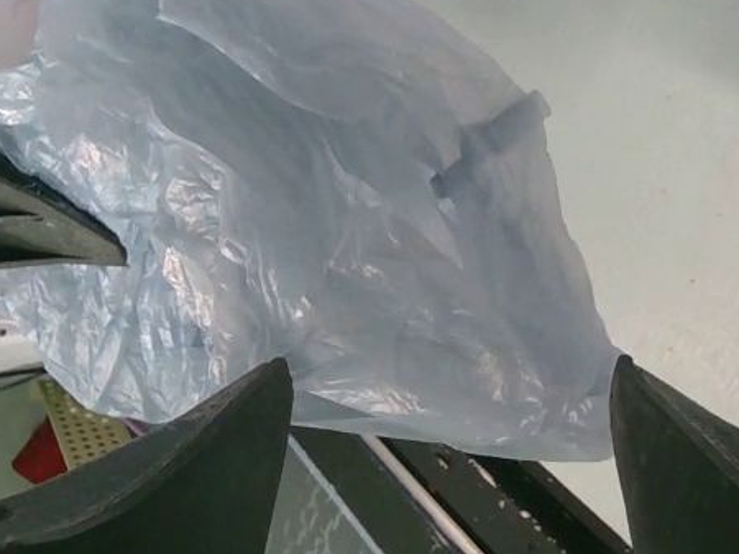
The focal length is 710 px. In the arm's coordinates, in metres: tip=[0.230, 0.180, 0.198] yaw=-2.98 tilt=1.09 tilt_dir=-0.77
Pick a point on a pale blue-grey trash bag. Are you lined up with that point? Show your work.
Pale blue-grey trash bag: pixel (298, 143)
Going straight down, the gripper lands at: (569, 351)
Error right in the picture: about -0.061 m
Error up in the picture: about 0.053 m
Picture right, in the arm's axes = (cos(yaw), sin(yaw)) = (cos(-2.98), sin(-2.98)) = (-0.987, -0.161)
Picture up, in the arm's axes = (-sin(yaw), cos(yaw)) = (0.161, -0.987)
Move = error right * picture right + error up * picture up = -0.061 * (-0.987, -0.161) + 0.053 * (0.161, -0.987) = (0.069, -0.042) m
New position = tip + move = (0.230, 0.180) + (0.069, -0.042) = (0.299, 0.138) m
Distance to move = sqrt(0.069^2 + (-0.042)^2) = 0.081 m
Lined up (within 0.02 m)? 0.081 >= 0.02, so no
